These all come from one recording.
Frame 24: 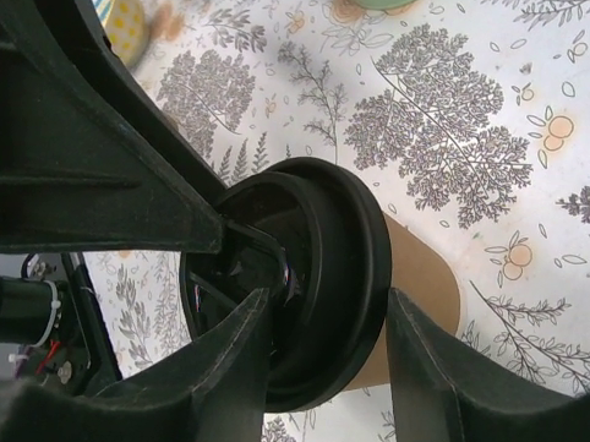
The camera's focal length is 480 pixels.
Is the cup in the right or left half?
left

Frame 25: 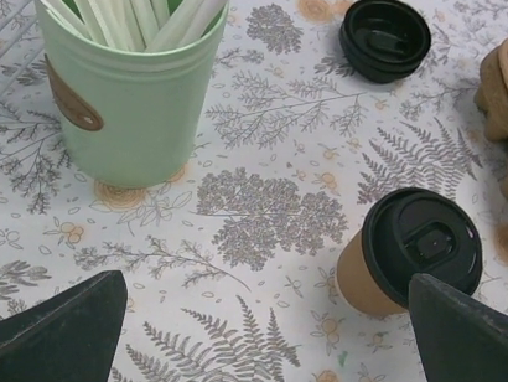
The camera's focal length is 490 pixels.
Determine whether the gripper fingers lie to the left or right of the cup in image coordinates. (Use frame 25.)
right

